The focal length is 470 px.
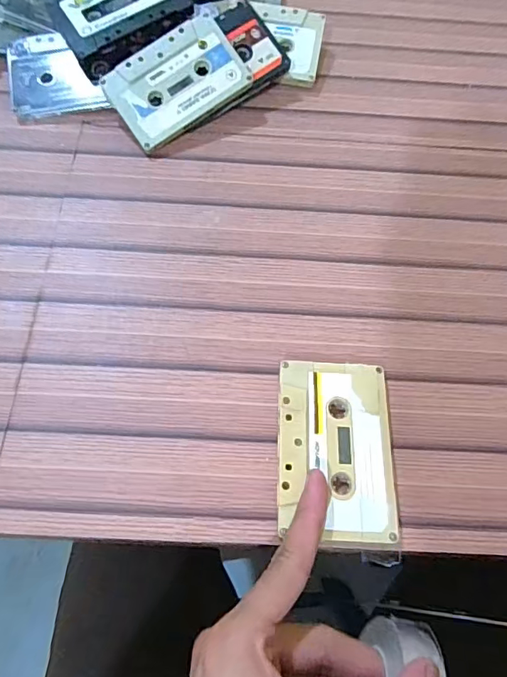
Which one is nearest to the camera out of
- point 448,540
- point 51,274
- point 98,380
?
point 448,540

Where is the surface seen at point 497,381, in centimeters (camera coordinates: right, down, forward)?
(15.4, 2.7, 29.6)

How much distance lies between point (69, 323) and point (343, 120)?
26.7 cm

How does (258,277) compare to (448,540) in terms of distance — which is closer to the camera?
(448,540)

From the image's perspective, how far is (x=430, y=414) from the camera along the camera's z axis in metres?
0.287

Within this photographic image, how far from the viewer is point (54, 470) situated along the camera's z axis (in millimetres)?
264

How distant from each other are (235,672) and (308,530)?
0.218 feet

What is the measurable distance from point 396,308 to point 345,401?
81 millimetres

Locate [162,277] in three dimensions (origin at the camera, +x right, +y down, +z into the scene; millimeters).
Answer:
(-61, -41, 317)

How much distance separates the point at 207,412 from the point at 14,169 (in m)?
0.242

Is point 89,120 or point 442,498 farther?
point 89,120

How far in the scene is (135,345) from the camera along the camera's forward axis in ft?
0.973

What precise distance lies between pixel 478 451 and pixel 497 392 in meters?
0.041

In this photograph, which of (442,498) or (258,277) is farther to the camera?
(258,277)

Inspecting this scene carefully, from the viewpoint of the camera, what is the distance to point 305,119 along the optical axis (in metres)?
0.382

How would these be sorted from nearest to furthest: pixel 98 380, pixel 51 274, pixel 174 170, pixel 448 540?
pixel 448 540 → pixel 98 380 → pixel 51 274 → pixel 174 170

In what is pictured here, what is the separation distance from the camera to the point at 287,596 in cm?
21.1

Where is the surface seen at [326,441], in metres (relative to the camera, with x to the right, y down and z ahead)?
(0.042, 0.058, 0.267)

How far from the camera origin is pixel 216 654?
7.65 inches

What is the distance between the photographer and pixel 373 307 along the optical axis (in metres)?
0.315

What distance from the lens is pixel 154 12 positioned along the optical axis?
365 millimetres

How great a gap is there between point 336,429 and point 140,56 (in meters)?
0.308

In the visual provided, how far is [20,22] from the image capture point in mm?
392
